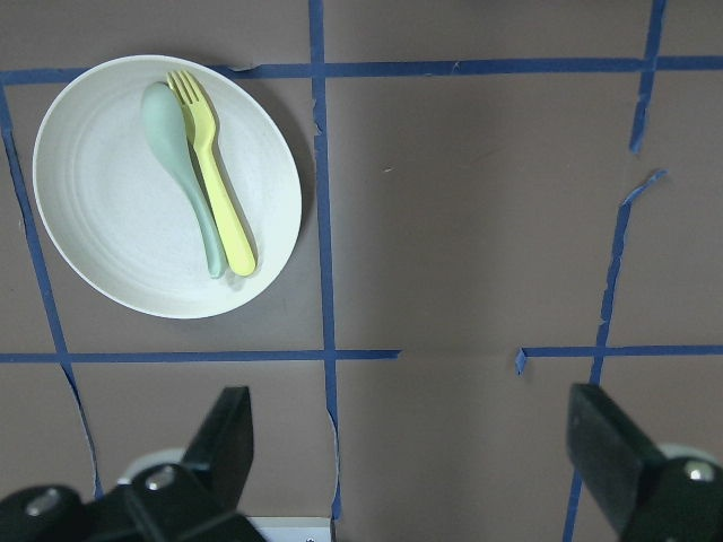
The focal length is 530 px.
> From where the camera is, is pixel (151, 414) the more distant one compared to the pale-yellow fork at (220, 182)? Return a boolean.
true
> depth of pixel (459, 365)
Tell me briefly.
The z-distance from the camera to pixel (459, 365) is 47.4 centimetres.
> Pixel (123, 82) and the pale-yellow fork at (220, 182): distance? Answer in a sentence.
The real-world distance between pixel (123, 82) and the pale-yellow fork at (220, 182) is approximately 9.6 centimetres.
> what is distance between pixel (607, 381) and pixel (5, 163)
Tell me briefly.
The straight-line distance between pixel (607, 381) and pixel (5, 163) is 54.1 centimetres.
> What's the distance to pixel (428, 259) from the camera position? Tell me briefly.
The scene depth at pixel (428, 259) is 43.8 centimetres.
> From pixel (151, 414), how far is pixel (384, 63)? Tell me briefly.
Between pixel (151, 414) and pixel (384, 63), the distance is 37.7 centimetres.
